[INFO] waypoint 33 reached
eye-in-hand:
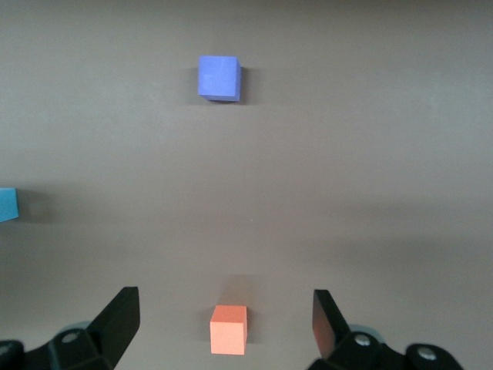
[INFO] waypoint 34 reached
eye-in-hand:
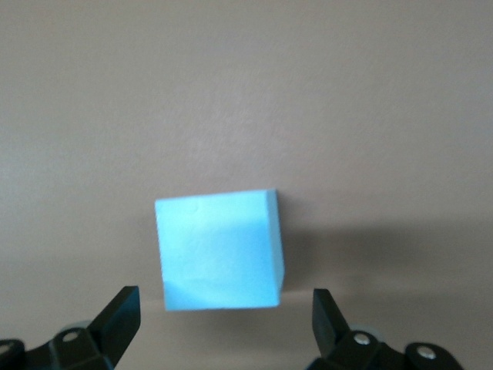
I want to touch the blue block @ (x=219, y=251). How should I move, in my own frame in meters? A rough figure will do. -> Left: 0.00 metres; up: 0.03 metres; back: 0.01 metres
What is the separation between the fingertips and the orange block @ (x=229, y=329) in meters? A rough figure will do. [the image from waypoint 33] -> 0.41 metres
